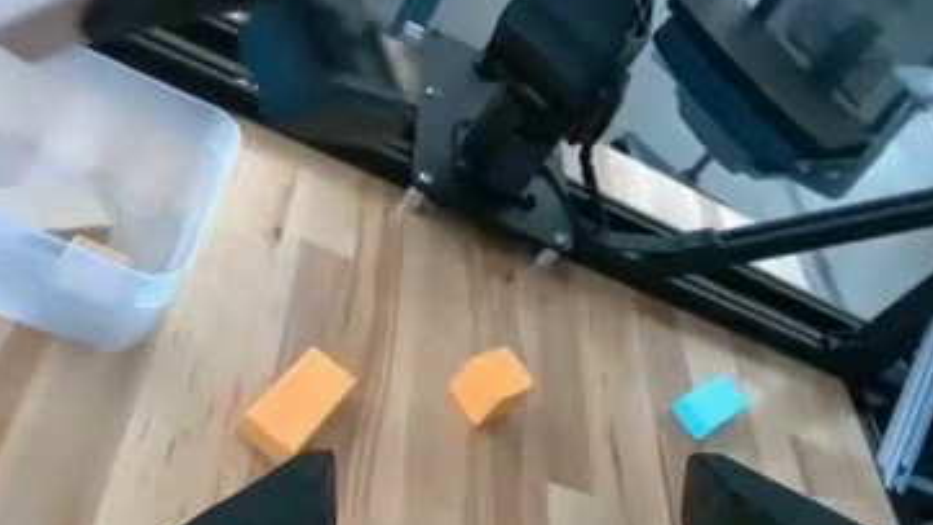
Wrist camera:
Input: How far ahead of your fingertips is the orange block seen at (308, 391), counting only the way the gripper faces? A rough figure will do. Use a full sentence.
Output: Looking down the gripper's axis, the fingertips are behind the orange block seen at (308, 391) by 28 cm.
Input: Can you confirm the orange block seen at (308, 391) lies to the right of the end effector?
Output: nope
